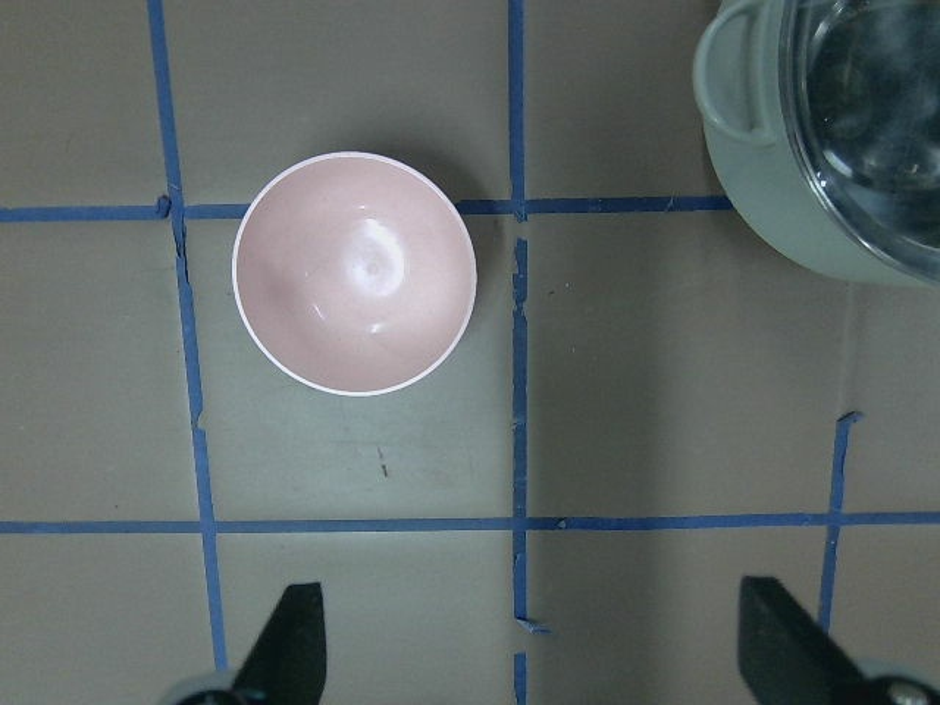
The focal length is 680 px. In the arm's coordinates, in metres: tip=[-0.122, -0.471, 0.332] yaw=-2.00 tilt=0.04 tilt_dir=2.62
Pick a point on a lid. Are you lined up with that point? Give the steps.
Lid: pixel (859, 59)
Going straight down, the gripper lands at: (495, 361)
Offset right in the image: about 0.223 m
Offset up in the image: about 0.189 m
Image right, in the arm's axes = (cos(yaw), sin(yaw)) = (cos(-2.00), sin(-2.00)) = (-0.416, -0.909)
Image up, in the arm's axes = (-sin(yaw), cos(yaw)) = (0.909, -0.416)
Move = offset right * image right + offset up * image up = 0.223 * (-0.416, -0.909) + 0.189 * (0.909, -0.416) = (0.079, -0.281) m
Goal = tip + move = (-0.122, -0.471) + (0.079, -0.281) = (-0.043, -0.752) m
Length of the move = sqrt(0.079^2 + (-0.281)^2) = 0.292 m
Lined up (within 0.02 m)? 0.292 >= 0.02, so no
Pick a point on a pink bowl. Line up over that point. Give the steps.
Pink bowl: pixel (354, 265)
Going straight down, the gripper lands at: (495, 361)
Offset right in the image: about -0.097 m
Offset up in the image: about 0.072 m
Image right, in the arm's axes = (cos(yaw), sin(yaw)) = (cos(-2.00), sin(-2.00)) = (-0.416, -0.909)
Image up, in the arm's axes = (-sin(yaw), cos(yaw)) = (0.909, -0.416)
Move = offset right * image right + offset up * image up = -0.097 * (-0.416, -0.909) + 0.072 * (0.909, -0.416) = (0.106, 0.058) m
Goal = tip + move = (-0.122, -0.471) + (0.106, 0.058) = (-0.016, -0.413) m
Length of the move = sqrt(0.106^2 + 0.058^2) = 0.121 m
Lined up before moving (within 0.02 m)? 0.121 >= 0.02, so no
